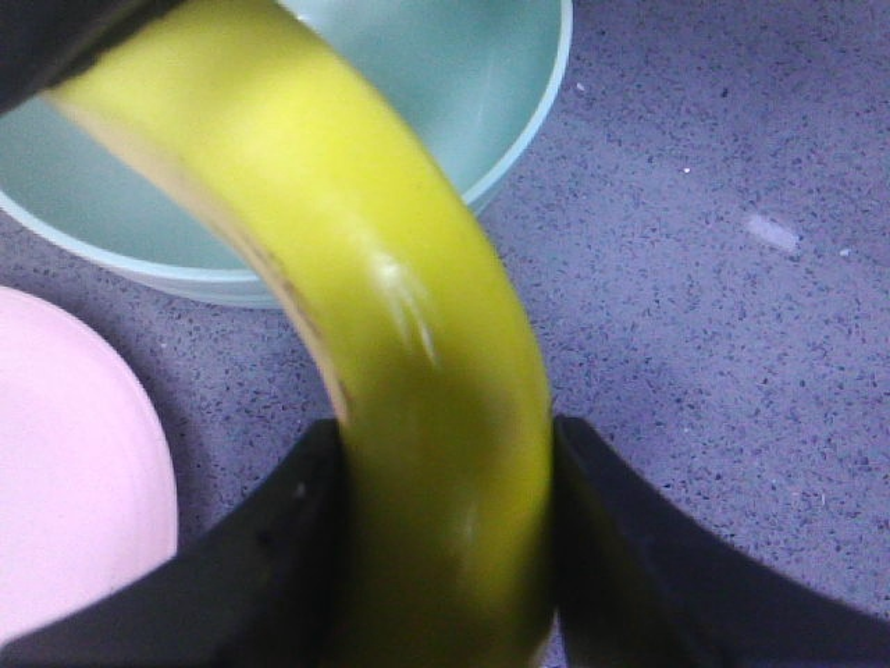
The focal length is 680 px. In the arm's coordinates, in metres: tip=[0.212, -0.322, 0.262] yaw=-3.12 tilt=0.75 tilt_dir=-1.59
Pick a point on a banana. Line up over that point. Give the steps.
Banana: pixel (227, 103)
Going straight down, the gripper lands at: (443, 501)
Error right in the image ≈ -0.032 m
Error up in the image ≈ 0.043 m
Image right, in the arm's axes = (cos(yaw), sin(yaw)) = (cos(-3.12), sin(-3.12)) = (-1.000, -0.022)
Image up, in the arm's axes = (-sin(yaw), cos(yaw)) = (0.022, -1.000)
Move = error right * image right + error up * image up = -0.032 * (-1.000, -0.022) + 0.043 * (0.022, -1.000) = (0.033, -0.042) m
New position = tip + move = (0.212, -0.322) + (0.033, -0.042) = (0.245, -0.364) m
Length of the move = sqrt(0.033^2 + (-0.042)^2) = 0.053 m
Already lined up (within 0.02 m)? 0.053 >= 0.02, so no
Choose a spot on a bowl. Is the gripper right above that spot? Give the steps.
Bowl: pixel (470, 70)
Going straight down, the gripper lands at: (443, 501)
Error right in the image ≈ 0.014 m
Error up in the image ≈ 0.179 m
Image right, in the arm's axes = (cos(yaw), sin(yaw)) = (cos(-3.12), sin(-3.12)) = (-1.000, -0.022)
Image up, in the arm's axes = (-sin(yaw), cos(yaw)) = (0.022, -1.000)
Move = error right * image right + error up * image up = 0.014 * (-1.000, -0.022) + 0.179 * (0.022, -1.000) = (-0.010, -0.179) m
New position = tip + move = (0.212, -0.322) + (-0.010, -0.179) = (0.202, -0.501) m
Length of the move = sqrt((-0.010)^2 + (-0.179)^2) = 0.179 m
Lined up (within 0.02 m)? 0.179 >= 0.02, so no
